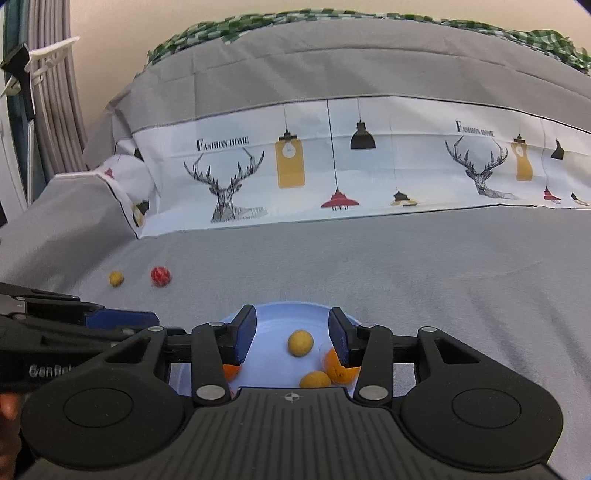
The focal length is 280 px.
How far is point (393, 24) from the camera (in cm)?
47.3
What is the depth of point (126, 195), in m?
0.514
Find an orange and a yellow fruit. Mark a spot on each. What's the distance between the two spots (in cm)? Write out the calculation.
Orange: pixel (341, 375), depth ≈ 22.4 cm
Yellow fruit: pixel (300, 342), depth ≈ 26.8 cm
Gap across the image ≈ 4.0 cm
Depth gap = 26.8 − 22.4 = 4.4 cm
Total distance = √(gap across the image² + depth gap²) = √(4.0² + 4.4²) = 5.9 cm
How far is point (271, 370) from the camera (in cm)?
26.0
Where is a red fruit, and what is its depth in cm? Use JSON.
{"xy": [161, 276], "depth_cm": 39.1}
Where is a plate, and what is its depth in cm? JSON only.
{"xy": [269, 365], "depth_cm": 26.4}
